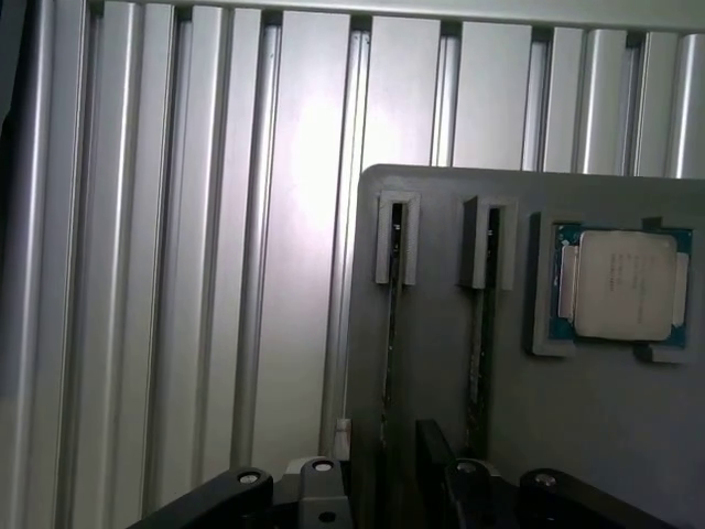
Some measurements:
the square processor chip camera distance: 16.7 cm
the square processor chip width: 5.1 cm
